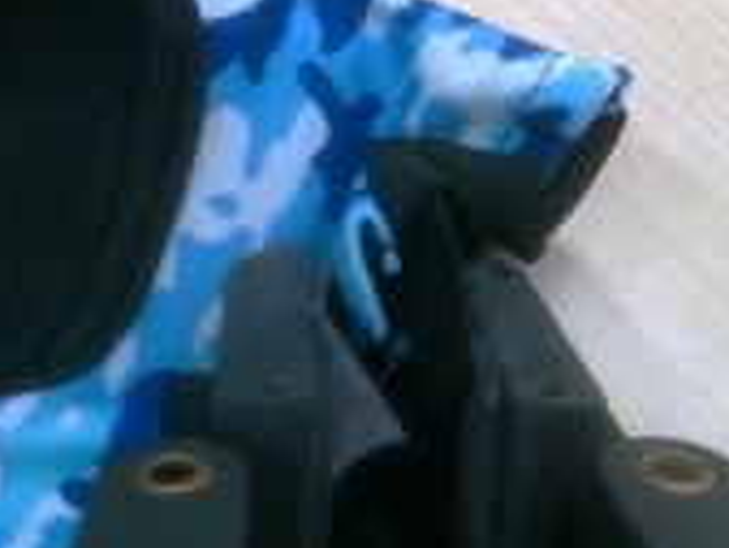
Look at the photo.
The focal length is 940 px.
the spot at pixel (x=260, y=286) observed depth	3.3 inches
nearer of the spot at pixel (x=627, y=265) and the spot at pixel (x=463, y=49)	the spot at pixel (x=463, y=49)
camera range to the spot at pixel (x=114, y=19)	3.2 inches
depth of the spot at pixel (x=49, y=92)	3.3 inches
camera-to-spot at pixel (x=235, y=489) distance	2.5 inches
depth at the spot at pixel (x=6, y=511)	3.2 inches
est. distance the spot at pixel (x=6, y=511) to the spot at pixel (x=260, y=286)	1.2 inches
